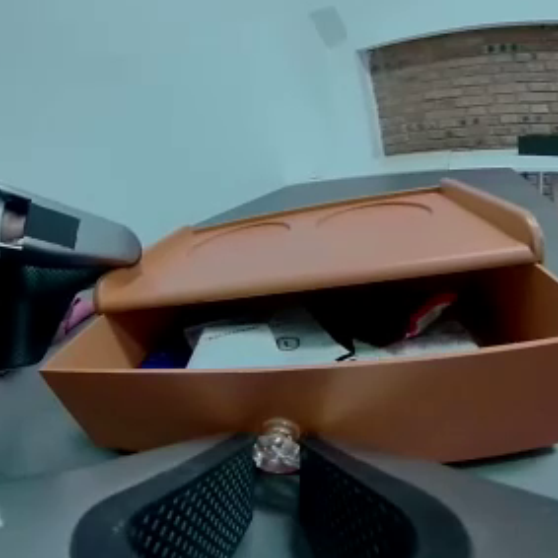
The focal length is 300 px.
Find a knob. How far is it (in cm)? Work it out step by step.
Pixel: (277, 442)
Edges: (277, 418), (277, 474)
Apparent span = 474 − 418 = 56 px
True span ≈ 1.7 cm
Distance = focal length × true span ÷ apparent span = 300 × 1.7 ÷ 56 = 9.1 cm
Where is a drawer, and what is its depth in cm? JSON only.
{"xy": [462, 387], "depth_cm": 7.7}
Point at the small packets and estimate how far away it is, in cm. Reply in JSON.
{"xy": [257, 338], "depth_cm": 14.0}
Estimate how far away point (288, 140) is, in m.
1.08
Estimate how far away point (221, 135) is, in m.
0.80
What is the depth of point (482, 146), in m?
1.34
